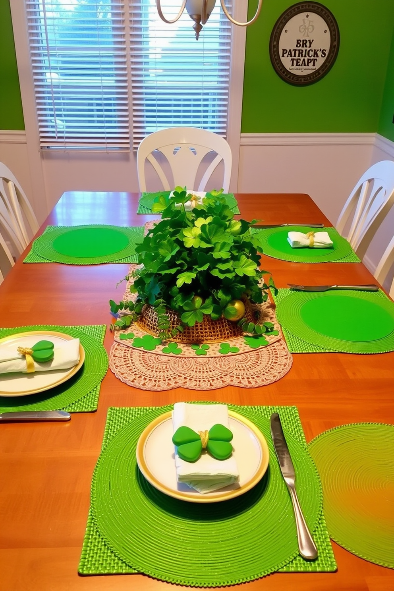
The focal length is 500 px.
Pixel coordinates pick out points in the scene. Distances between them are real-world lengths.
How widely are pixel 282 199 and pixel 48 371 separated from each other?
1.43 metres

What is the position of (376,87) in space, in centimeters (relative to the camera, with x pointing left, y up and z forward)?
(-109, 126, 301)

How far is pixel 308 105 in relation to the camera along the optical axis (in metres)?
3.02

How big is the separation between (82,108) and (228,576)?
294 cm

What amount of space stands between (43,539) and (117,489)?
12 cm

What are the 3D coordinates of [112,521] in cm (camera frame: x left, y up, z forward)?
(12, -31, 68)

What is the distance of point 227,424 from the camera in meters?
0.78

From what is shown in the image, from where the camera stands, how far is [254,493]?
0.73 metres

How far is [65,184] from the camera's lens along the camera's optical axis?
3197 mm

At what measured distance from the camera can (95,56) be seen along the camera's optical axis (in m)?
2.90

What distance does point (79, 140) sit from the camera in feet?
10.2

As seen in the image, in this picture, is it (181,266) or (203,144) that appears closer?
(181,266)

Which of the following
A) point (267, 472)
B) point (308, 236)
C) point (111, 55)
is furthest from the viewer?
point (111, 55)

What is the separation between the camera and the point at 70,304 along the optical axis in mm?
1265

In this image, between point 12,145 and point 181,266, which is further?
point 12,145

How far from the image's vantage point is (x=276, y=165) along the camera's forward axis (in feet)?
10.4

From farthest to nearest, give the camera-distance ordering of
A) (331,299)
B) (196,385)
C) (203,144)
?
(203,144), (331,299), (196,385)

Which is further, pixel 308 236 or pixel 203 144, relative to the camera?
pixel 203 144

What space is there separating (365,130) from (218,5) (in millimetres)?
1152

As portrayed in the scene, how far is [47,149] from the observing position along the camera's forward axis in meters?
3.10

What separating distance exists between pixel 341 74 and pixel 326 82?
0.10m

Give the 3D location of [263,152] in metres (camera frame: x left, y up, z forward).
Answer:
(-0.42, 0.90, 3.13)

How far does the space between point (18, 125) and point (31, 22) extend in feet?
1.87
